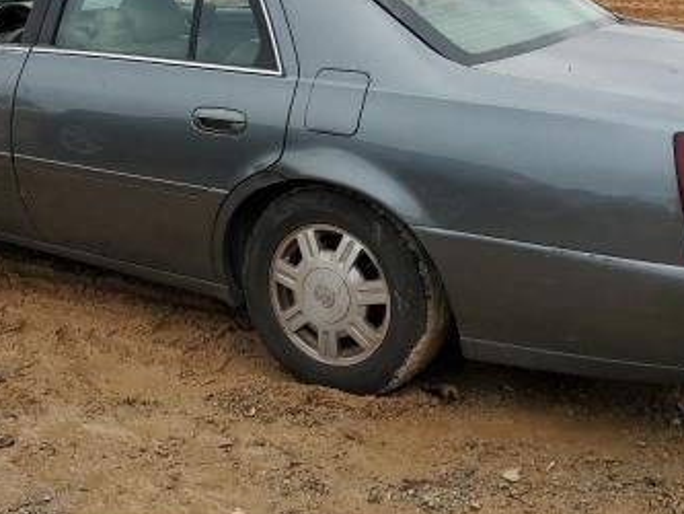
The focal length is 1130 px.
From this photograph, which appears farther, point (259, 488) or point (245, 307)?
point (245, 307)

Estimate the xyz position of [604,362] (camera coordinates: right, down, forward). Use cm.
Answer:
(75, 30, 328)

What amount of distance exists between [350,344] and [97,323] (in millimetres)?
1243

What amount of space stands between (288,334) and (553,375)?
929 mm

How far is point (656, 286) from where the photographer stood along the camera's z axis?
122 inches

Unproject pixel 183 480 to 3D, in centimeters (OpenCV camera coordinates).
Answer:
(-47, 66, 340)

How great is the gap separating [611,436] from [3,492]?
1839 mm

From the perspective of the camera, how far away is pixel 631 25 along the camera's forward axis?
4.39 metres

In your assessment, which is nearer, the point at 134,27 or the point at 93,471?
the point at 93,471

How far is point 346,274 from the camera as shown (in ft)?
11.9

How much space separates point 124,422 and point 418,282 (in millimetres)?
1084

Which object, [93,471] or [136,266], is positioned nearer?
[93,471]

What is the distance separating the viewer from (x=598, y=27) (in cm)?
425

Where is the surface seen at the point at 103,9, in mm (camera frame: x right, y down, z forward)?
(-901, -934, 4217)

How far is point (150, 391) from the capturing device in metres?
3.96

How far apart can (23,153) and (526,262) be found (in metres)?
2.06

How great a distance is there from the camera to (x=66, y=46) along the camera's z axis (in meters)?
4.23

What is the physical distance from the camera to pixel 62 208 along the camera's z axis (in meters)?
4.26

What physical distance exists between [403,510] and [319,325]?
769mm

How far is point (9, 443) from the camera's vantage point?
363 centimetres

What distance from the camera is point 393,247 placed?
350 centimetres
